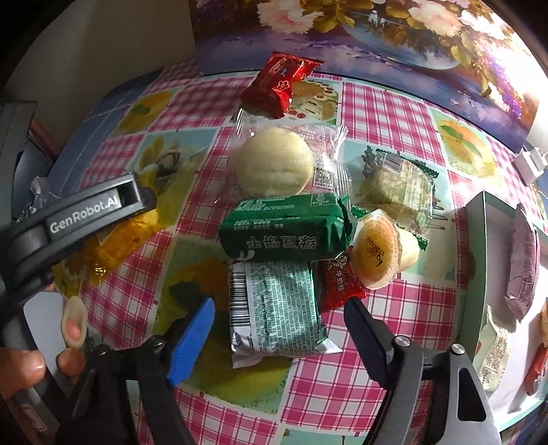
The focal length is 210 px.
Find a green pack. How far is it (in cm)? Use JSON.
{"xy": [301, 227], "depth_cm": 10.8}
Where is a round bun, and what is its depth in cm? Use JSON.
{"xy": [273, 163], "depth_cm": 13.8}
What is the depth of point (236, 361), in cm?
11.5
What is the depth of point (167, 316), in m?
0.14
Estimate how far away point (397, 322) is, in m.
0.13
